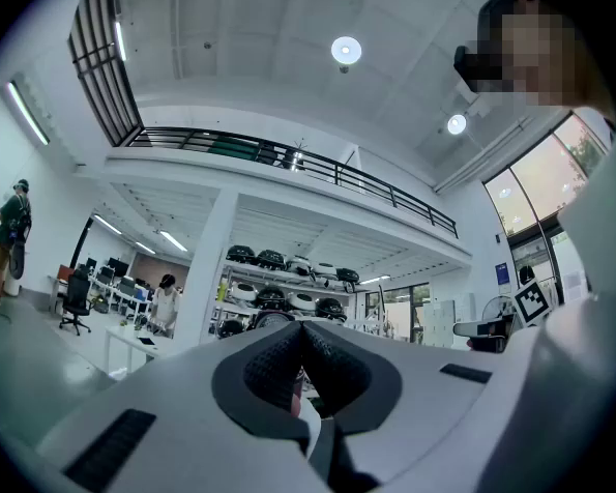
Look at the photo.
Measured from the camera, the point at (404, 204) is 3.0 meters away.
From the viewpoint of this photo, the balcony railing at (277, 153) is 2.4 meters away.
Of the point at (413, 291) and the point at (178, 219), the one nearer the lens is the point at (178, 219).
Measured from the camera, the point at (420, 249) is 2.6 meters away.
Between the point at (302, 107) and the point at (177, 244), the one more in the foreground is the point at (302, 107).
